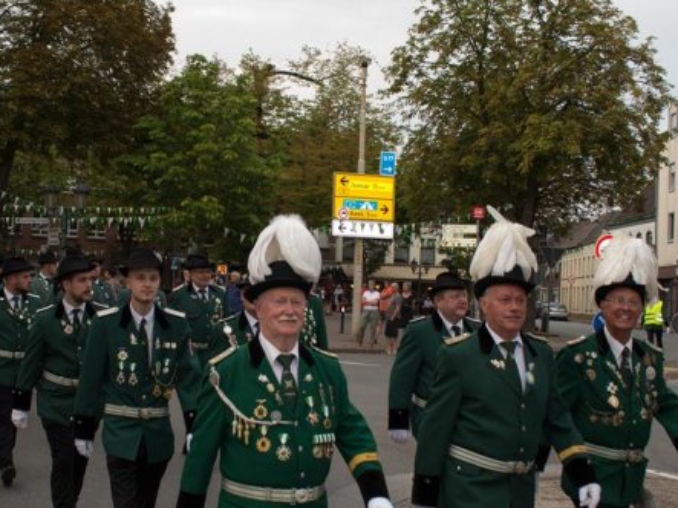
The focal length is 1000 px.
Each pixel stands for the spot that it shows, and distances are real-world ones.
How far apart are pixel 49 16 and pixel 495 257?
30548 millimetres

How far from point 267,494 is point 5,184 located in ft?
113

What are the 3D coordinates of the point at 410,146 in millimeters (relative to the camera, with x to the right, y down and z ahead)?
(2610, -3933, 36887)

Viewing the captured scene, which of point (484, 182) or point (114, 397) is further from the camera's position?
point (484, 182)

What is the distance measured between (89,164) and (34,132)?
6.18 metres

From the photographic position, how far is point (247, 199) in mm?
40028

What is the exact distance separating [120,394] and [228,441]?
1.98 m

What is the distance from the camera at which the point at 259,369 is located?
13.3 feet

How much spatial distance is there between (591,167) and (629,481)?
3138 centimetres

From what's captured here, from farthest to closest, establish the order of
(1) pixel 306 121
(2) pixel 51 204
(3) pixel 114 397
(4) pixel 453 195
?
(1) pixel 306 121 > (4) pixel 453 195 > (2) pixel 51 204 > (3) pixel 114 397

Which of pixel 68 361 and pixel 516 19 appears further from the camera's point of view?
pixel 516 19

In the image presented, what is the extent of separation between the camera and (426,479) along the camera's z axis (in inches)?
179

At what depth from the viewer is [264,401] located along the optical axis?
400 centimetres

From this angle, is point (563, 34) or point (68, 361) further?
point (563, 34)

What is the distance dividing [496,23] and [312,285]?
32276mm

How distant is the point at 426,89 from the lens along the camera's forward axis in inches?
1400

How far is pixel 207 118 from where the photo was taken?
3936 cm

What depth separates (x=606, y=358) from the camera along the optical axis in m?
5.12

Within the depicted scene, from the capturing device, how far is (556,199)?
3718 cm

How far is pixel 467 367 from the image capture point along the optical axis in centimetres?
459

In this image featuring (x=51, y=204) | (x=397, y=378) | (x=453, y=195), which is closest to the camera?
(x=397, y=378)

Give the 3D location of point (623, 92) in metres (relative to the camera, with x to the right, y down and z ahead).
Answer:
(9.34, -5.29, 33.69)

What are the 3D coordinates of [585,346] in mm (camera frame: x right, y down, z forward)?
(1248, 473, 5122)
